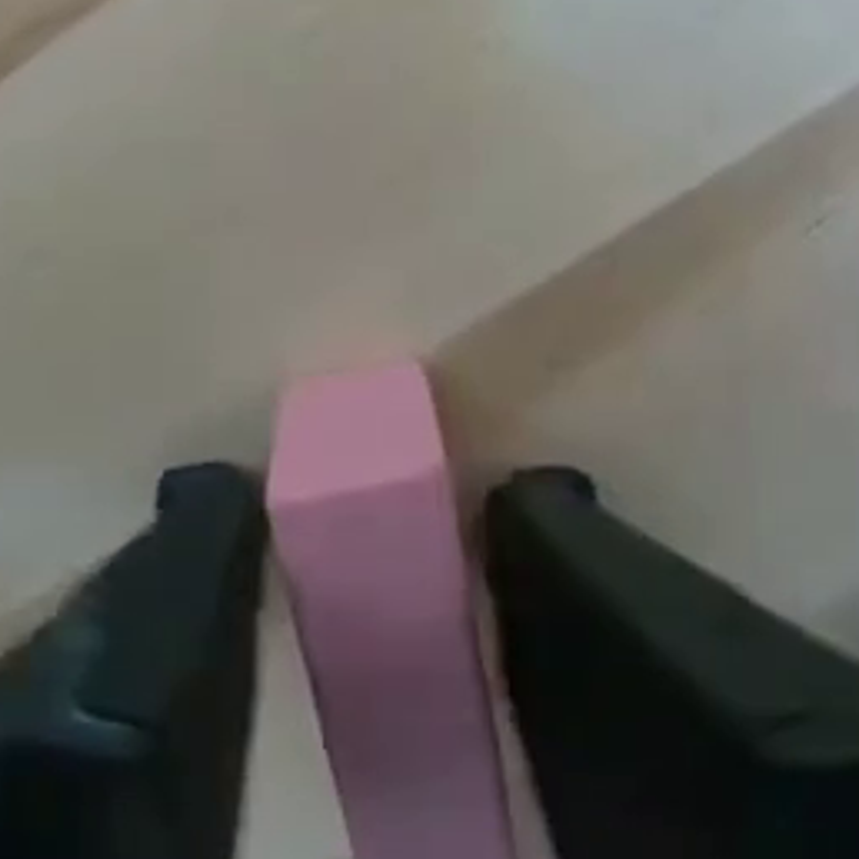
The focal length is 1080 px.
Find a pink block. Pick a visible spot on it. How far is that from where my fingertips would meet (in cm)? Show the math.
Where the fingertips would meet: pixel (379, 509), depth ≈ 11.0 cm
Pink block: pixel (361, 494), depth ≈ 8.3 cm
Ahead = object depth - fingertip depth = 8.3 - 11.0 = -2.7 cm
Right of the fingertips ≈ -0.4 cm
Down from the fingertips ≈ -0.6 cm
Straight-line distance = √(ahead² + right² + down²) = √((-2.7)² + (-0.4)² + (-0.6)²) = 2.8 cm
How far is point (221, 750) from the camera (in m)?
0.078
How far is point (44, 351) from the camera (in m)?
0.103
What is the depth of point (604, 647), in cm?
7.5
